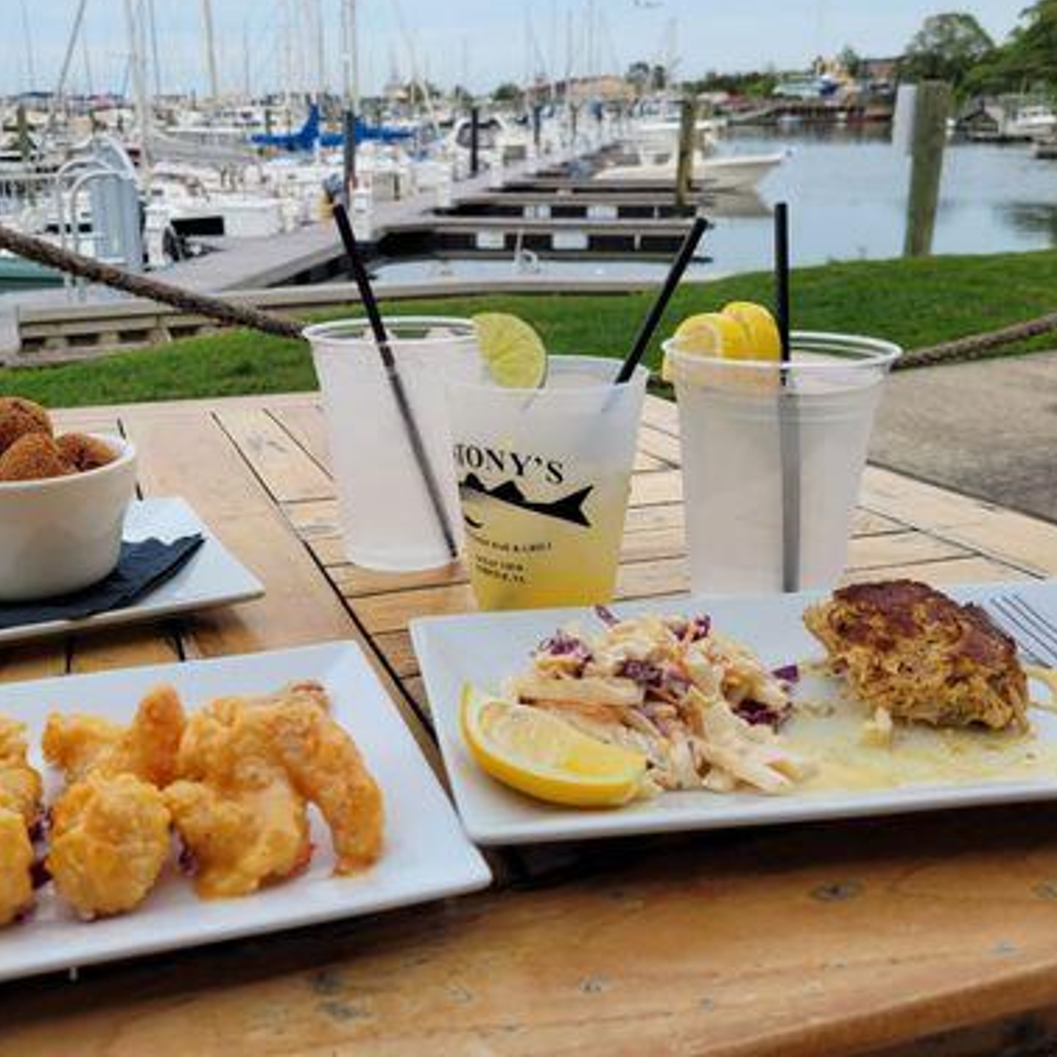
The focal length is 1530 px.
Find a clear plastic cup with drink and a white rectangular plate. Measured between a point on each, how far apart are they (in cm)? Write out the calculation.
Clear plastic cup with drink: pixel (775, 459), depth ≈ 66.5 cm
White rectangular plate: pixel (160, 599), depth ≈ 70.0 cm
Gap in the image plane ≈ 27.9 cm
Depth gap = 70.0 - 66.5 = 3.5 cm
Total distance = sqrt(gap in the image plane^2 + depth gap^2) = sqrt(27.9^2 + 3.5^2) = 28.1 cm
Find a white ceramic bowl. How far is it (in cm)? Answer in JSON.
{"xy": [29, 527], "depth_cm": 66.6}
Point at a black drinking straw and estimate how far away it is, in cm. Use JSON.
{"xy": [787, 404], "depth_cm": 65.1}
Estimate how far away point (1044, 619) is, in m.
0.639
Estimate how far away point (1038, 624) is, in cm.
63.5
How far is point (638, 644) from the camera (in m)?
0.577
